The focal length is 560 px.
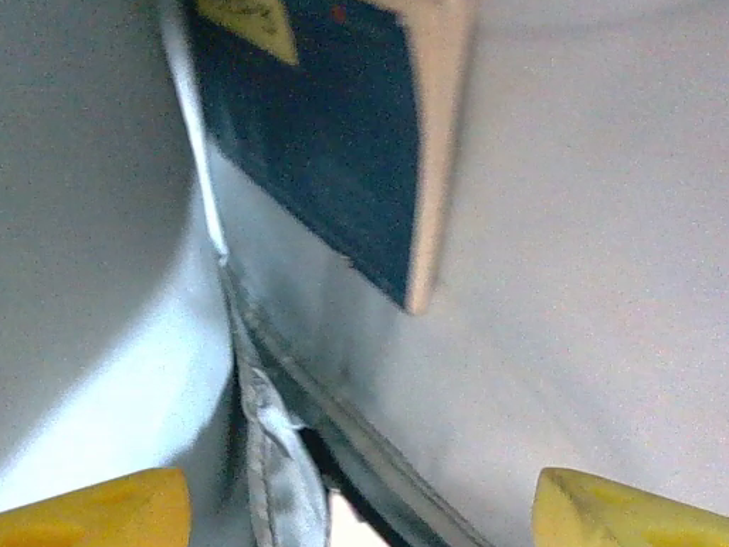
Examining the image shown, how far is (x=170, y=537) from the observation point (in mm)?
85

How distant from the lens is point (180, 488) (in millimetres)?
89

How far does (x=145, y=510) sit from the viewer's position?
0.076 metres

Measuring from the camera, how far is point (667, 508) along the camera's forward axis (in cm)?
7.5

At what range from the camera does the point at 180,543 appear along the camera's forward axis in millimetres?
89

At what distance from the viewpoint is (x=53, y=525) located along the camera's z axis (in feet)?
0.228

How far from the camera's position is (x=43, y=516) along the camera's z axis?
0.071m

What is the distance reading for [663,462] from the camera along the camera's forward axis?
0.642ft
